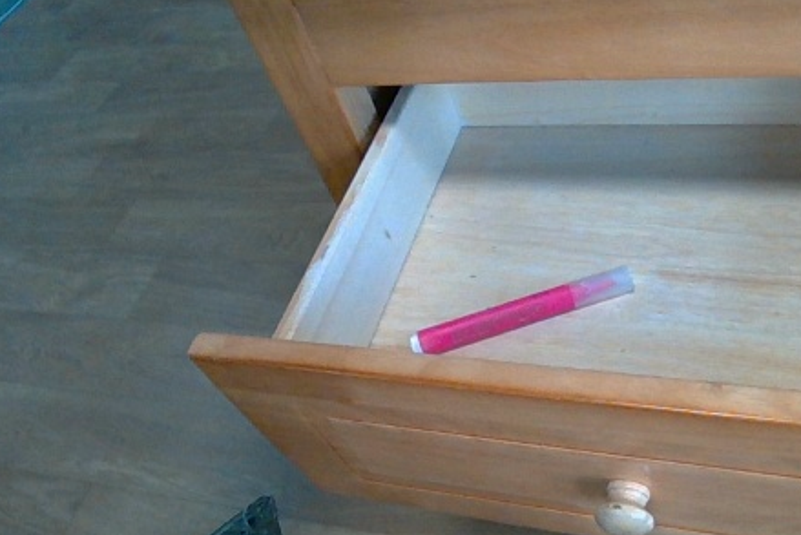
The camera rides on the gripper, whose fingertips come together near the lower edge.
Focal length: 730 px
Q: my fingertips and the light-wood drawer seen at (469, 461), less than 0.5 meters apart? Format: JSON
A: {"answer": true}
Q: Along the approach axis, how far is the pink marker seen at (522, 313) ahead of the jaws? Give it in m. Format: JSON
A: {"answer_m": 0.290}
